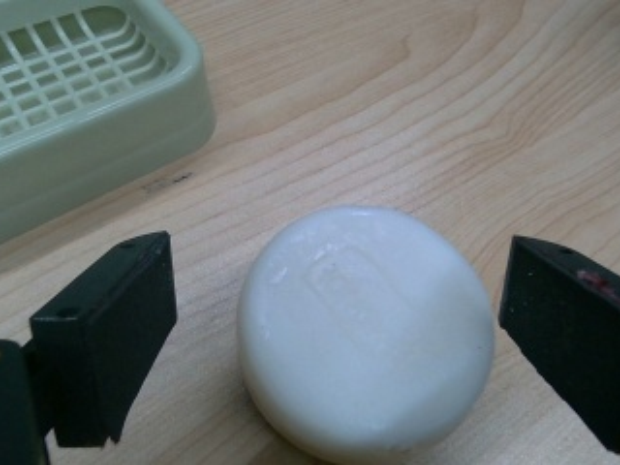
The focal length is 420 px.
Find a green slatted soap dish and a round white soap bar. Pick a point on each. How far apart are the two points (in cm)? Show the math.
Green slatted soap dish: pixel (30, 175), depth ≈ 13.1 cm
Round white soap bar: pixel (367, 324), depth ≈ 10.1 cm
Offset across the image ≈ 10.8 cm
Depth offset = 13.1 − 10.1 = 3.0 cm
Total distance = √(offset across the image² + depth offset²) = √(10.8² + 3.0²) = 11.2 cm
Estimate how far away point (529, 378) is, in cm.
13.1
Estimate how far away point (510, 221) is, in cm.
16.1
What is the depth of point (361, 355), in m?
0.097
